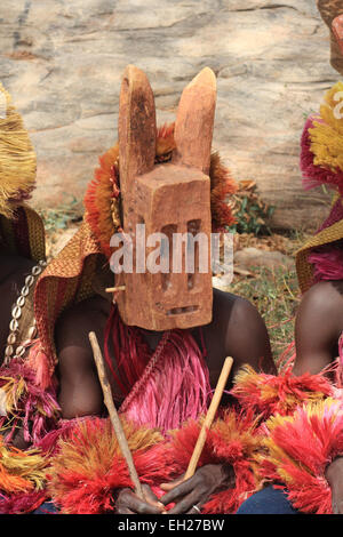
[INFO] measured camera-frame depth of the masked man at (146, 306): 200.4cm
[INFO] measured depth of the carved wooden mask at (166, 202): 193.4cm
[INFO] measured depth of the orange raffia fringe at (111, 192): 198.8cm
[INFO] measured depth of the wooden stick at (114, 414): 198.5cm
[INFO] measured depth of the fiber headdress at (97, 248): 205.1cm
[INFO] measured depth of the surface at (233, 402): 215.5cm
